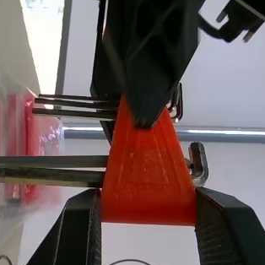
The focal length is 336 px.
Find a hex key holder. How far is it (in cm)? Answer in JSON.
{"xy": [149, 177], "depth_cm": 9.7}
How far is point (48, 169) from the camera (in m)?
0.105
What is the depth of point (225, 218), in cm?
7.3
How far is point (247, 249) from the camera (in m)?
0.065
